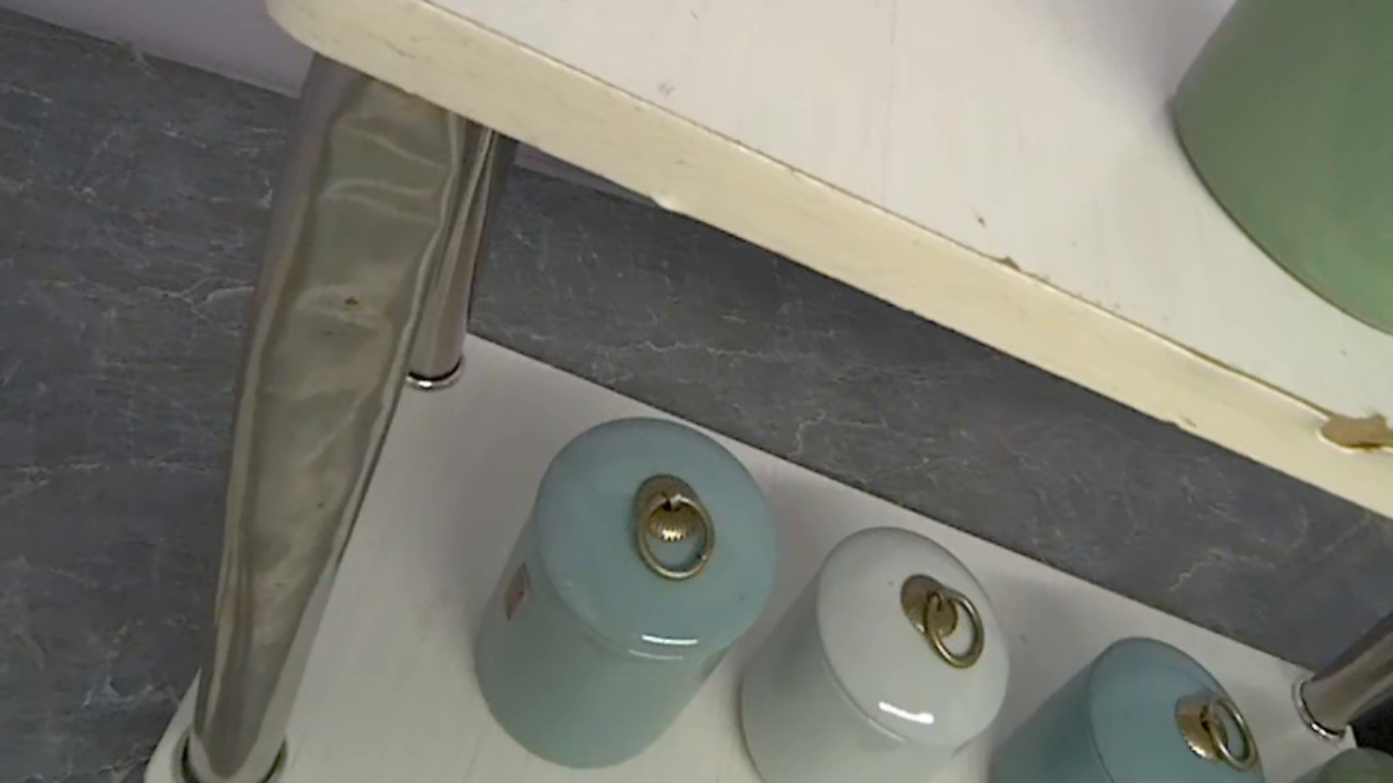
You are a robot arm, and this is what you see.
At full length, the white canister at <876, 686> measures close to 4.0in.
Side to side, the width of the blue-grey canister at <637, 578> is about 2.8in.
